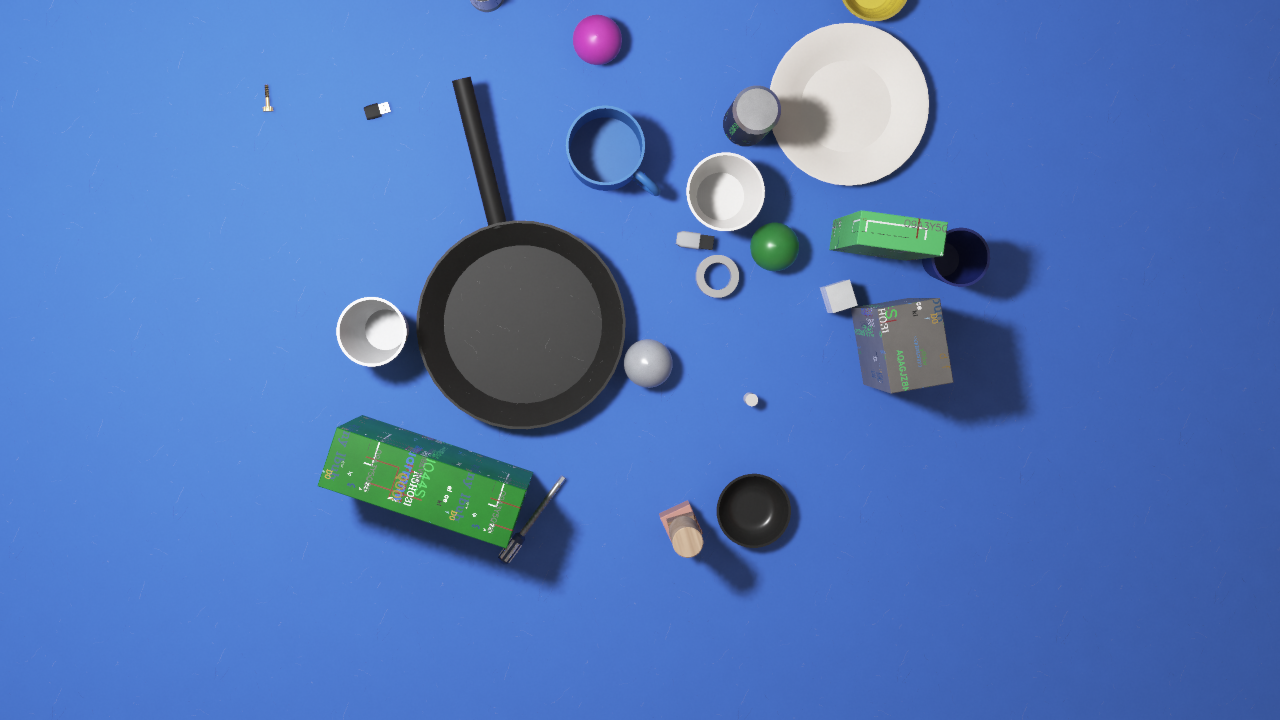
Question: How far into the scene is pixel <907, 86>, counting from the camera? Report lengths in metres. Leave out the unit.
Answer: 1.69

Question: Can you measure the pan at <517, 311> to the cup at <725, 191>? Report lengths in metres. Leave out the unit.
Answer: 0.28

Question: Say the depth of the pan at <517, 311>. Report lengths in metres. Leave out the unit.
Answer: 1.69

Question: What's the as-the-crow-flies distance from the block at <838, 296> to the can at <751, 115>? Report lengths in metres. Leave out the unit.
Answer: 0.24

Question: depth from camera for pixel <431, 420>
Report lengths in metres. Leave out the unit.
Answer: 1.70

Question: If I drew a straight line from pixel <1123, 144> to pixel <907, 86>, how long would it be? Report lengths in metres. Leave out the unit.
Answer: 0.27

